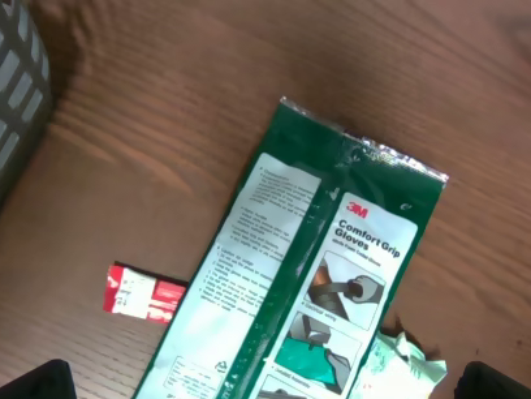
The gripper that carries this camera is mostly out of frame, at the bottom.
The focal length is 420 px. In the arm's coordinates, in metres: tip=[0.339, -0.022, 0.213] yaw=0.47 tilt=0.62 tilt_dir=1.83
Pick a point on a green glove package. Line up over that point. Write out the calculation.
Green glove package: at (240, 398)
Going straight down, the gripper lands at: (217, 328)
Offset right in the picture ≈ 0.017 m
Offset up in the picture ≈ -0.047 m
Picture right, in the arm's axes = (cos(yaw), sin(yaw)) = (cos(0.47), sin(0.47)) = (0.892, 0.453)
Picture up, in the arm's axes = (-sin(yaw), cos(yaw)) = (-0.453, 0.892)
Move = offset right * picture right + offset up * picture up = 0.017 * (0.892, 0.453) + (-0.047) * (-0.453, 0.892) = (0.036, -0.034) m
Goal = tip + move = (0.339, -0.022) + (0.036, -0.034) = (0.375, -0.056) m
Length of the move = sqrt(0.036^2 + (-0.034)^2) = 0.050 m
Lined up already (within 0.02 m)? 0.050 >= 0.02, so no
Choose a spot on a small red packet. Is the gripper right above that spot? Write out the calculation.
Small red packet: at (145, 294)
Going straight down, the gripper lands at: (217, 328)
Offset right in the picture ≈ -0.051 m
Offset up in the picture ≈ 0.023 m
Picture right, in the arm's axes = (cos(yaw), sin(yaw)) = (cos(0.47), sin(0.47)) = (0.892, 0.453)
Picture up, in the arm's axes = (-sin(yaw), cos(yaw)) = (-0.453, 0.892)
Move = offset right * picture right + offset up * picture up = -0.051 * (0.892, 0.453) + 0.023 * (-0.453, 0.892) = (-0.056, -0.003) m
Goal = tip + move = (0.339, -0.022) + (-0.056, -0.003) = (0.283, -0.025) m
Length of the move = sqrt((-0.056)^2 + (-0.003)^2) = 0.056 m
Lined up (within 0.02 m)? 0.056 >= 0.02, so no
